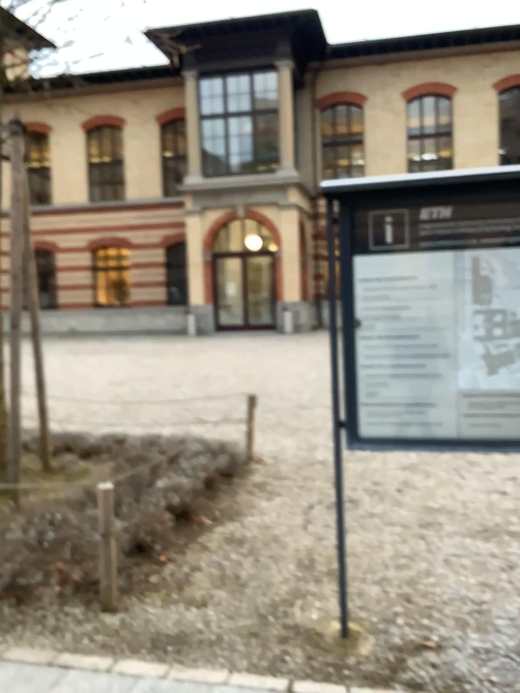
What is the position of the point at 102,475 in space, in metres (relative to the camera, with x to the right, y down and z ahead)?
(-1.03, 0.85, 4.72)

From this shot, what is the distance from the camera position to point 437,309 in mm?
3030

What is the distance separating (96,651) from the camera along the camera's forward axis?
303cm

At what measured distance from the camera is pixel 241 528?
4500 mm

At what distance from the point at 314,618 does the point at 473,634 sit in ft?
2.32

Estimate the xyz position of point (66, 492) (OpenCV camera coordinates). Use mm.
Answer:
(-1214, 913, 4510)

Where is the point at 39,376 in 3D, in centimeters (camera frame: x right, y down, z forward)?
(-137, 18, 446)

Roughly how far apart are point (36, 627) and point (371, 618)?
1.52 m

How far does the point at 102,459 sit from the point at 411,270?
2.84 metres

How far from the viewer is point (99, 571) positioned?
12.1ft

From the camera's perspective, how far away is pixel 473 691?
2.74 meters

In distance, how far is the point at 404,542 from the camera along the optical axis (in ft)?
14.0

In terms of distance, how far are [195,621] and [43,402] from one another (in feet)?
6.23

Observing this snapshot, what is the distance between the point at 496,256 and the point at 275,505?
2580 mm

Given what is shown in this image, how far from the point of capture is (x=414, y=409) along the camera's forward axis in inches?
121

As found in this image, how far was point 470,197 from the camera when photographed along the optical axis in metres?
2.94

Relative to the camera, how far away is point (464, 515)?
475 centimetres
